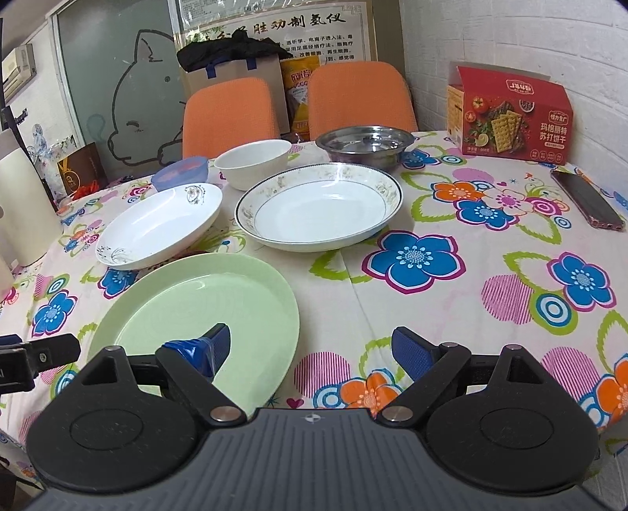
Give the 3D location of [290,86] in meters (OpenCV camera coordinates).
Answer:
(-0.100, -0.736, 1.113)

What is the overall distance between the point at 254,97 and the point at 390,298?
85.5cm

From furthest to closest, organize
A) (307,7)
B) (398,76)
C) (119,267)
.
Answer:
(307,7) → (398,76) → (119,267)

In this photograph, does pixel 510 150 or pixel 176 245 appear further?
pixel 510 150

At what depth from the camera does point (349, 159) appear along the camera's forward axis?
1.180ft

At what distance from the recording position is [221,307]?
225mm

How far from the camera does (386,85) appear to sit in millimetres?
840

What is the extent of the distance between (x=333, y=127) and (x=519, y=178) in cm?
66.7

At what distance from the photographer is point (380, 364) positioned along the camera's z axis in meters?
0.169

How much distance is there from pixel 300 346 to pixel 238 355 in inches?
1.70

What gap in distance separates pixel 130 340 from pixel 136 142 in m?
1.586

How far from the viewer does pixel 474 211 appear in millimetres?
286

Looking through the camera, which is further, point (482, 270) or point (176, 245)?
point (176, 245)

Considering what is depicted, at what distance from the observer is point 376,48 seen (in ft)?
3.576

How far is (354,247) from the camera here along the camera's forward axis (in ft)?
0.869

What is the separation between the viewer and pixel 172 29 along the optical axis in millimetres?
963

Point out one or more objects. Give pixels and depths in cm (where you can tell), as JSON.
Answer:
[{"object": "phone", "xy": [586, 201]}, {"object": "red cracker box", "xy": [510, 116], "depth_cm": 34.9}, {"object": "steel bowl", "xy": [365, 143], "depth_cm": 41.8}, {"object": "gold-rimmed deep plate", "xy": [320, 206], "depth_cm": 32.9}, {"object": "floral tablecloth", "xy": [451, 244], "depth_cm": 24.9}, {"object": "plain white bowl", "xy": [252, 163]}]

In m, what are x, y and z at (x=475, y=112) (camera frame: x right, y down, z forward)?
(0.252, -0.224, 0.365)
